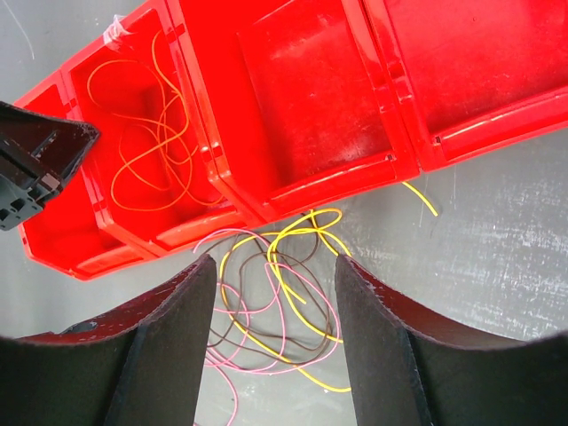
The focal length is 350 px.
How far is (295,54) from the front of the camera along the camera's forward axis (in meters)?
0.285

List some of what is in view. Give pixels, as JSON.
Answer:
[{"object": "tangled cables", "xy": [294, 302]}]

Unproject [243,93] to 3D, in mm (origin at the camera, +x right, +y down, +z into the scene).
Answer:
(-33, -99, 281)

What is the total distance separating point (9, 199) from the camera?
0.682ft

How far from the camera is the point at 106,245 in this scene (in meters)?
0.395

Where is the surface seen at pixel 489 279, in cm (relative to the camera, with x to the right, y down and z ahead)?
(14.8, 4.5, 24.8)

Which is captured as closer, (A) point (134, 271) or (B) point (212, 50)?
(B) point (212, 50)

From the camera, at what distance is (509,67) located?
0.745ft

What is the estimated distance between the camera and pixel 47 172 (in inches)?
8.60

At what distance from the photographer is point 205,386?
1.212ft

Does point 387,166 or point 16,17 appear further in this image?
point 16,17

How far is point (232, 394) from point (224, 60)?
31.6cm

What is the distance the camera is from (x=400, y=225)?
26.9 cm

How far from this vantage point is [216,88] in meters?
0.245

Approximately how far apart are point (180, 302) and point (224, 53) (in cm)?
23.3

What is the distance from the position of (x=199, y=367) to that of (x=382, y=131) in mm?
215

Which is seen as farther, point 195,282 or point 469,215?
point 469,215

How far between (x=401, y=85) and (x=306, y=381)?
26.2 centimetres
